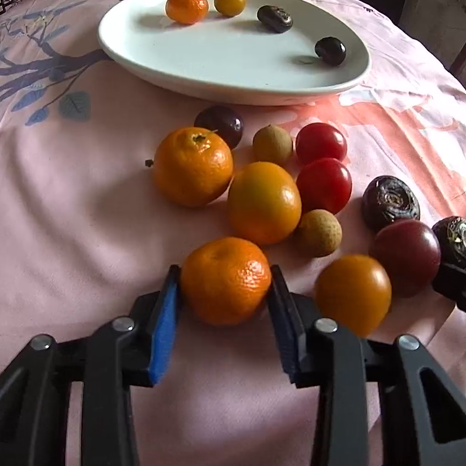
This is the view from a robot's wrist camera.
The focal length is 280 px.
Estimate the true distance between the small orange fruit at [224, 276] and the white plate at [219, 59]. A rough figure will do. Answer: ~19 centimetres
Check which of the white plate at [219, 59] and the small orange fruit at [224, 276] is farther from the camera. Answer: the white plate
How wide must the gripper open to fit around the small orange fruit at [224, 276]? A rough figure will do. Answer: ~4 centimetres
